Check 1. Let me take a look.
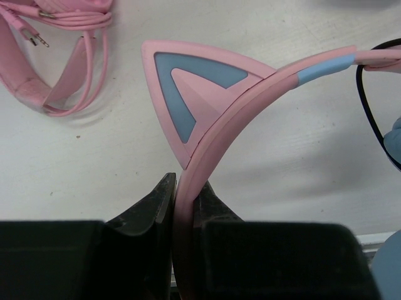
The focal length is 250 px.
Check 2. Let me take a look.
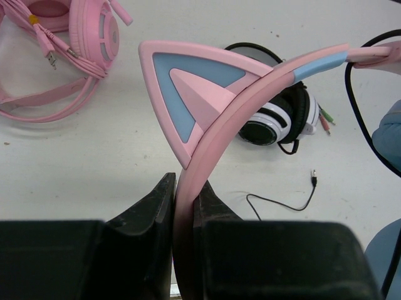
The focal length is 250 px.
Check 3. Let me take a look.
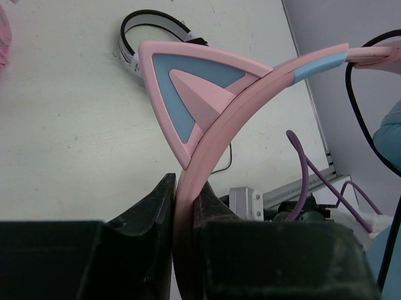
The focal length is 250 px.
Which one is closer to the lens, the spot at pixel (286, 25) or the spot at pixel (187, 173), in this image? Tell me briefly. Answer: I'd say the spot at pixel (187, 173).
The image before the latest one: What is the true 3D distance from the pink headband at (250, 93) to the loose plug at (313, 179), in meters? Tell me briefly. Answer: That's roughly 0.458 m.
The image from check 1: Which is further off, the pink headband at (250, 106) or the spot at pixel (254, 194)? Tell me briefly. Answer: I think the spot at pixel (254, 194).
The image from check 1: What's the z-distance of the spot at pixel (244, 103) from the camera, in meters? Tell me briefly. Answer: Roughly 0.095 m.
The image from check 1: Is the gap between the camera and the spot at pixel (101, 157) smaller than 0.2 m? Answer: No.
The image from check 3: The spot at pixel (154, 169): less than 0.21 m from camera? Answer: No.
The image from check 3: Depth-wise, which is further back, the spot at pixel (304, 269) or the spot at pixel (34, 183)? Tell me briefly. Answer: The spot at pixel (34, 183) is further away.
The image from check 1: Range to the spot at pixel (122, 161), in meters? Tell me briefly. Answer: I'd say 0.348 m.
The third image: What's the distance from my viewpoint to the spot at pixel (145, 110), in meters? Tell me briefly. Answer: 0.476 m or so.
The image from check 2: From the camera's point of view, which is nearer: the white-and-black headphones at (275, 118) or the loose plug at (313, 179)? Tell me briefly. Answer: the white-and-black headphones
